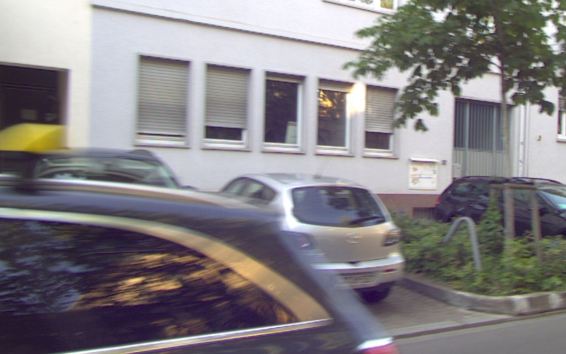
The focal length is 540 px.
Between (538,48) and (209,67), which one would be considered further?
(209,67)

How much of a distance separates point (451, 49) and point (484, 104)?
9.50 metres

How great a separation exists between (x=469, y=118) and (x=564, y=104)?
9.85 m

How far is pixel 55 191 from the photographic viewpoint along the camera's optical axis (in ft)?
4.89

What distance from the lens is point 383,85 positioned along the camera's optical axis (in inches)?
531

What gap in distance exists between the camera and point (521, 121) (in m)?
15.7

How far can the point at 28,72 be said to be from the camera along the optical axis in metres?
12.5

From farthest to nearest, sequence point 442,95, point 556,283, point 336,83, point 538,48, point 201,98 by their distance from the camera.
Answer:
point 442,95 > point 336,83 > point 201,98 > point 538,48 > point 556,283

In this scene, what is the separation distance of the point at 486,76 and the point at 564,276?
30.9 ft

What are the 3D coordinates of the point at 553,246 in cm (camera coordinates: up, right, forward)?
(-84, 339, 651)

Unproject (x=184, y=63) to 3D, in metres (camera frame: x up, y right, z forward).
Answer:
(2.26, -2.02, 11.28)

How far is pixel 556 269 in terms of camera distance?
22.7ft

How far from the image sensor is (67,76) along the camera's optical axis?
1021cm

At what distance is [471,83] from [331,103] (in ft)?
13.6

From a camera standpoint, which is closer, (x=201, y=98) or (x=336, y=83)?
(x=201, y=98)

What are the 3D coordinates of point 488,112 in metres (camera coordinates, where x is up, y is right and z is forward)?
(1.82, 6.02, 15.28)

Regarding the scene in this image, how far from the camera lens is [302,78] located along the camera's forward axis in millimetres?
12365

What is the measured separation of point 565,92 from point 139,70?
25.5 feet

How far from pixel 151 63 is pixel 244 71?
199cm

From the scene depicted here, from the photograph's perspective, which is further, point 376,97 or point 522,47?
point 376,97

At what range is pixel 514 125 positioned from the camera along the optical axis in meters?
15.5

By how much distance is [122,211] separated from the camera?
1.59 meters

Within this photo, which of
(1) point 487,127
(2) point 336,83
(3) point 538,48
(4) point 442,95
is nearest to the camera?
(3) point 538,48
